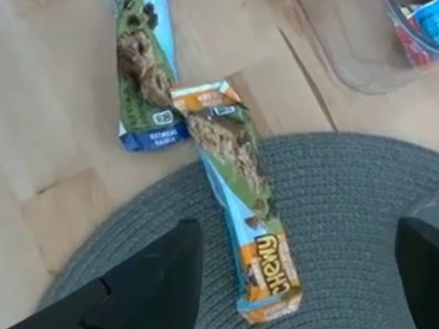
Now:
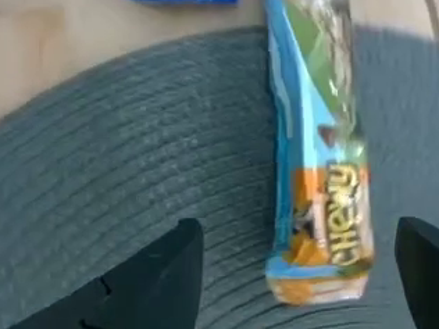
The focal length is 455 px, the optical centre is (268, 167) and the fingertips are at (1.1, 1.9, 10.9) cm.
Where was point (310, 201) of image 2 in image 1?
[249, 264]
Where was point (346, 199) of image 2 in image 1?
[272, 255]
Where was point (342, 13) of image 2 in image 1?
[245, 144]
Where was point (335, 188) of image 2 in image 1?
[263, 251]
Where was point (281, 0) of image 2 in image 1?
[204, 151]
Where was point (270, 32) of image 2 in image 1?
[207, 164]
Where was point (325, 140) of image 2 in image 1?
[251, 225]
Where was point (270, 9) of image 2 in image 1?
[201, 155]
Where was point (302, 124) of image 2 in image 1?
[233, 220]
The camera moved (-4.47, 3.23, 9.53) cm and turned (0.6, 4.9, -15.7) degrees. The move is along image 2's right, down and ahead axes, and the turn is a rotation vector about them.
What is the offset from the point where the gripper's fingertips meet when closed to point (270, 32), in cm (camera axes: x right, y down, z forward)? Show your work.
Match in image 1: (207, 164)
Lens distortion: small
Corrected for the turn = (207, 164) rotated by (-0.6, -4.9, 15.7) degrees = (170, 147)
Parallax in y = 147 - 32 = 115 px
Pixels from centre = 147 - 167 = -20 px
Depth = (focal length × move down - pixels from centre × move ahead) / parallax = (455 × 3.23 - (-20) × 9.53) / 115 = (1469.65 - (-190.6)) / 115 = 1660.25 / 115 = 14.4 cm
Right of the camera = (x - centre x) × depth / focal length = (270 - 268) × 14.4 / 455 = 0.1 cm
Down from the camera = (y - centre y) × depth / focal length = (32 - 167) × 14.4 / 455 = -4.3 cm
From the fingertips = (right, down, depth) - fingertips = (0.1, -4.3, 14.4) - (1.1, 1.9, 10.9) = (-1.0, -6.2, 3.5) cm
Between the fingers? no
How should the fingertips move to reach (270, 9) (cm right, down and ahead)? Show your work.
Match in image 1: (201, 155)
Lens distortion: small
Corrected for the turn = (201, 155) rotated by (-0.6, -4.9, 15.7) degrees = (166, 136)
Parallax in y = 136 - 9 = 127 px
Pixels from centre = 136 - 167 = -31 px
Depth = (focal length × move down - pixels from centre × move ahead) / parallax = (455 × 3.23 - (-31) × 9.53) / 127 = (1469.65 - (-295.43)) / 127 = 1765.08 / 127 = 13.9 cm
Right of the camera = (x - centre x) × depth / focal length = (270 - 268) × 13.9 / 455 = 0.1 cm
Down from the camera = (y - centre y) × depth / focal length = (9 - 167) × 13.9 / 455 = -4.8 cm
From the fingertips = (right, down, depth) - fingertips = (0.1, -4.8, 13.9) - (1.1, 1.9, 10.9) = (-1.0, -6.7, 3.0) cm
Between the fingers? no
